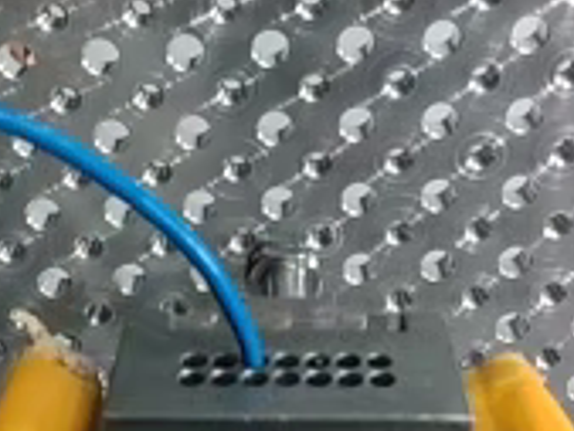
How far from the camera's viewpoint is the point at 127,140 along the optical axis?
0.250 metres

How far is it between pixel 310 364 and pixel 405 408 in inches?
0.50

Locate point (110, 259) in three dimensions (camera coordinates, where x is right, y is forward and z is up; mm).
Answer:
(-46, 264, -11)

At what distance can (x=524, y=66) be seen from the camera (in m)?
0.243

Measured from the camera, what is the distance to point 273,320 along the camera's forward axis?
0.129 m

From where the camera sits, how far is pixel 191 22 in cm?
23.7

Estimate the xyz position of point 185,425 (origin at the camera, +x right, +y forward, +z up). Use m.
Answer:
(-0.011, 0.113, -0.023)

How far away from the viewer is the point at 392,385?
0.385 ft

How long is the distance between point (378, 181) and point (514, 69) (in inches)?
1.66

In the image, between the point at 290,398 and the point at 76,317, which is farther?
the point at 76,317

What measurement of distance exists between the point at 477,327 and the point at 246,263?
2.55 inches

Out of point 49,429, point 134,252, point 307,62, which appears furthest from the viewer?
point 134,252

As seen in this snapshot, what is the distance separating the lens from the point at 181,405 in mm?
114

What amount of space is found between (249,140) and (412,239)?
0.163 feet

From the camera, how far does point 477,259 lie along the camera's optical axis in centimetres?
26.5

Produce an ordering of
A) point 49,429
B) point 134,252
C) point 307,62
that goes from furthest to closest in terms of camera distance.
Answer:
point 134,252 → point 307,62 → point 49,429

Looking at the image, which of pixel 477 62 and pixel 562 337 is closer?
pixel 477 62

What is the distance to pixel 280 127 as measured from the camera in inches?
9.82

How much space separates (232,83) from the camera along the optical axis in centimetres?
24.6

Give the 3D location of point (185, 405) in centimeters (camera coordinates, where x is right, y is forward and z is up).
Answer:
(-1.1, 11.4, -2.1)

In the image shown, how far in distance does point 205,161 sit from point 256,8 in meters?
0.040

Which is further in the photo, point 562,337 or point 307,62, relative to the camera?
point 562,337

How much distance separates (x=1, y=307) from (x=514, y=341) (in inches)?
5.42
